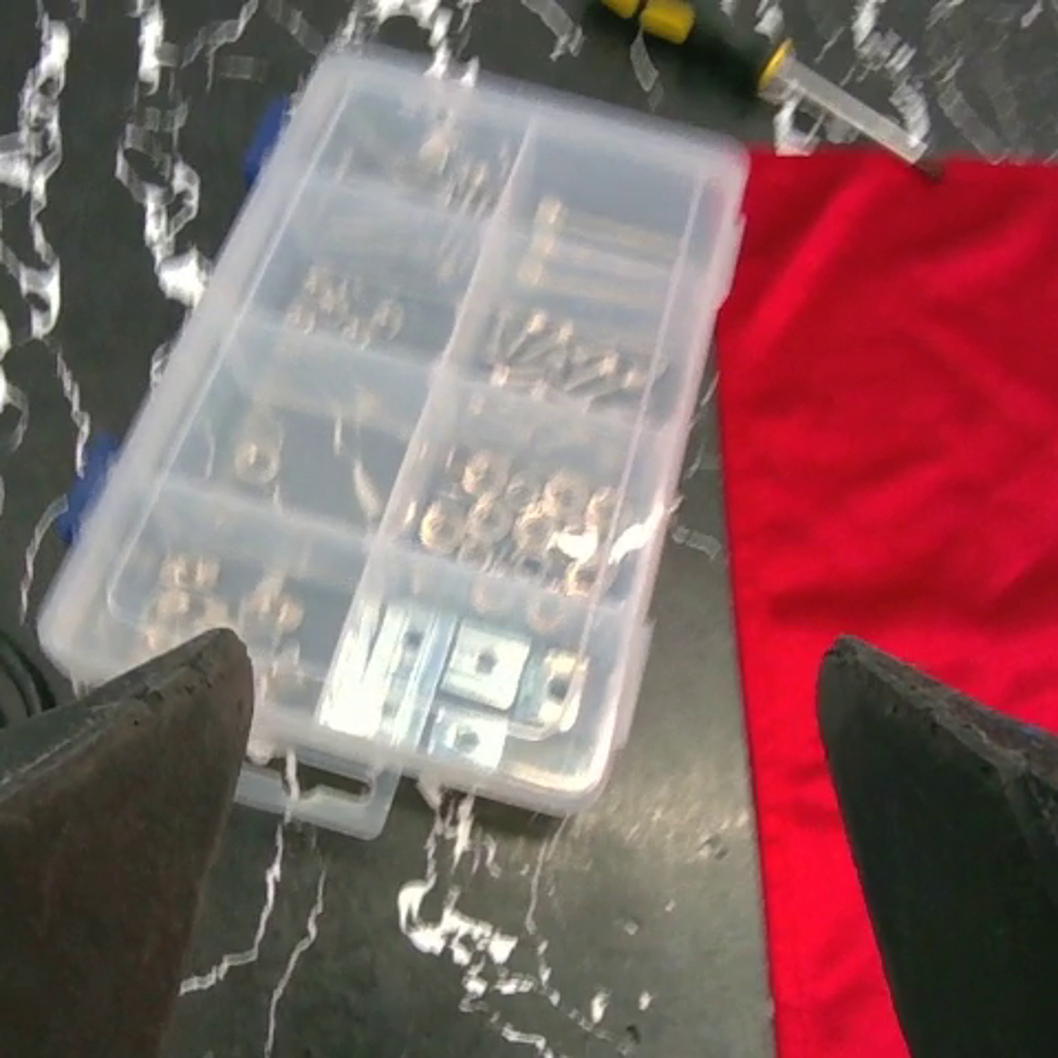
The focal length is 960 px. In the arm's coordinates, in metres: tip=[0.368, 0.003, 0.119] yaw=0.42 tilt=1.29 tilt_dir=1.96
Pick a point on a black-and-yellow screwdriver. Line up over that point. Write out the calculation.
Black-and-yellow screwdriver: pixel (754, 65)
Where the gripper would land: (506, 739)
Gap right in the picture ≈ 0.089 m
Gap up in the picture ≈ 0.255 m
Picture right, in the arm's axes = (cos(yaw), sin(yaw)) = (cos(0.42), sin(0.42)) = (0.913, 0.408)
Picture up, in the arm's axes = (-sin(yaw), cos(yaw)) = (-0.408, 0.913)
Move = gap right · picture right + gap up · picture up = 0.089 · (0.913, 0.408) + 0.255 · (-0.408, 0.913) = (-0.023, 0.269) m
Target = tip + move = (0.368, 0.003) + (-0.023, 0.269) = (0.345, 0.272) m
Distance to move = √((-0.023)² + 0.269²) = 0.270 m
Lined up to begin with (within 0.02 m)? 0.270 ≥ 0.02, so no
